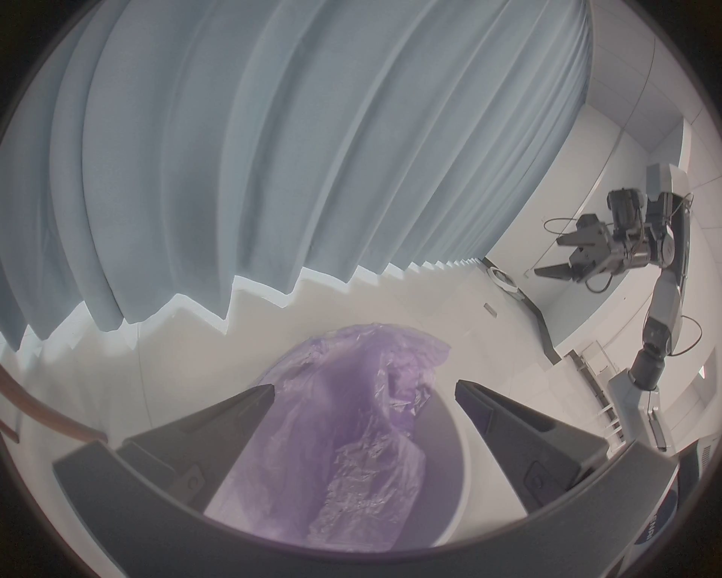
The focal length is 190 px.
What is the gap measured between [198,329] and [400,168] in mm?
586

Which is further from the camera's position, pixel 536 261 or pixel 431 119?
pixel 536 261

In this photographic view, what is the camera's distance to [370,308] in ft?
2.08

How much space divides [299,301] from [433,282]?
2.531 feet

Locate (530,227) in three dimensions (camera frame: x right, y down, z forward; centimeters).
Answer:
(197.2, -71.6, 175.1)

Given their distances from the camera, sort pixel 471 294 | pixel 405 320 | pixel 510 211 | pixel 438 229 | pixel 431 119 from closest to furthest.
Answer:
1. pixel 431 119
2. pixel 405 320
3. pixel 438 229
4. pixel 471 294
5. pixel 510 211

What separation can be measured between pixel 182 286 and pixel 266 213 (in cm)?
24.5

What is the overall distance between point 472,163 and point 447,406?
2.529ft

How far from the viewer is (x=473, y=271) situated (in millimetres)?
1671

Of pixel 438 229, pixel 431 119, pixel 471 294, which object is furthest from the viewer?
pixel 471 294

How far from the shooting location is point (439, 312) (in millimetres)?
823

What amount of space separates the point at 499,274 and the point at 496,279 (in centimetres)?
21.4

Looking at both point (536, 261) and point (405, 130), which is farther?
point (536, 261)

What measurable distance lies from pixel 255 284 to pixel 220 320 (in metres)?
0.14

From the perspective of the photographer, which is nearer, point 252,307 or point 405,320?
point 252,307

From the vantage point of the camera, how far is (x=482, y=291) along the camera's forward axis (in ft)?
4.52

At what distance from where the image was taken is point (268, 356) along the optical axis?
0.38m

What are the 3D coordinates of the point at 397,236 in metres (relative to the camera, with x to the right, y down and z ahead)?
(0.126, -0.179, 0.649)

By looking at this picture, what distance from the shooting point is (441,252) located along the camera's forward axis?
1.12 metres

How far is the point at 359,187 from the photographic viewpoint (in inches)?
17.64

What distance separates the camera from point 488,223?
130.4cm

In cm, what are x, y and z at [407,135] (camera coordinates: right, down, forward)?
(10.7, -35.3, 37.0)

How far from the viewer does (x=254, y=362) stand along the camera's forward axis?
355 millimetres
